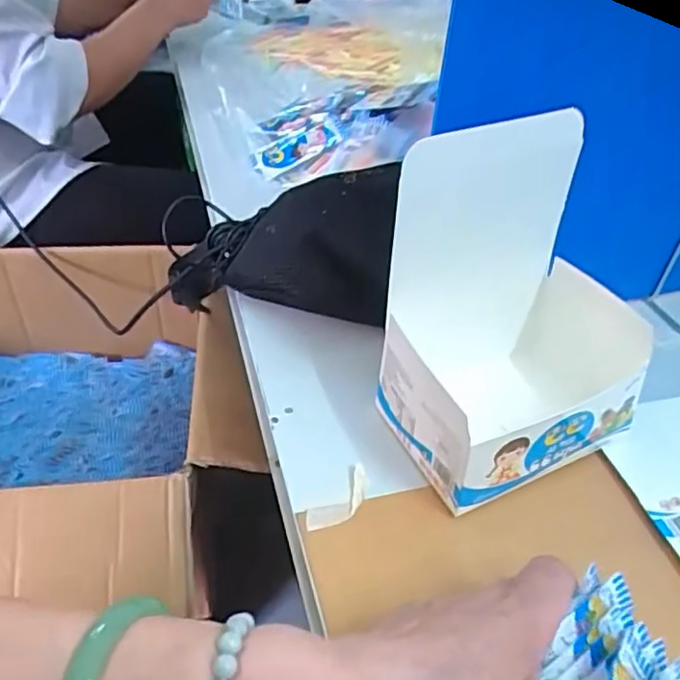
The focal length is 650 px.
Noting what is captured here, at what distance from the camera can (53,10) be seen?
94.1cm

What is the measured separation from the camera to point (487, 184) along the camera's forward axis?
15.65 inches

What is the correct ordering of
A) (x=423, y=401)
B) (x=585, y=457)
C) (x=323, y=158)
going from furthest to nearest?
1. (x=323, y=158)
2. (x=585, y=457)
3. (x=423, y=401)

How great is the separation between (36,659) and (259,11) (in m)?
1.115

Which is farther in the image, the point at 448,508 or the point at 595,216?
the point at 595,216

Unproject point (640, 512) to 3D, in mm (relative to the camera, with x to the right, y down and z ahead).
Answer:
(188, 108, 408)

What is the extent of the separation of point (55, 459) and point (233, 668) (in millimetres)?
584

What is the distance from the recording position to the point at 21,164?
0.891 metres

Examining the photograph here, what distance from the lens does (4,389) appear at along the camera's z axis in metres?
0.831

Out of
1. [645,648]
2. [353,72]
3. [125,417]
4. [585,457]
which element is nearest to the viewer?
[645,648]

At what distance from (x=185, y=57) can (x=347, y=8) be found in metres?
0.281

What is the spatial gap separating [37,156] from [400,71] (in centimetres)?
53.1

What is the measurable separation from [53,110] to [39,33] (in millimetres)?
86

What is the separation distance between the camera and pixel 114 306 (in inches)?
32.49

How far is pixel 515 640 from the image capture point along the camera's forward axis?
26.4 cm

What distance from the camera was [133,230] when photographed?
0.903 metres

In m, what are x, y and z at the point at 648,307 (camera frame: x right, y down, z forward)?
(0.274, -0.029, 0.581)

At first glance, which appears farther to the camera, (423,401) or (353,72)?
(353,72)

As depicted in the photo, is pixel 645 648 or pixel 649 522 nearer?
pixel 645 648

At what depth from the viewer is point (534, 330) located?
0.505 m

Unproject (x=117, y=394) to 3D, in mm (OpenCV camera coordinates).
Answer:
(-283, 69, 833)

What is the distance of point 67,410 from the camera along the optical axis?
2.671 feet

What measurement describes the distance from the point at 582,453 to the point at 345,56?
0.735m
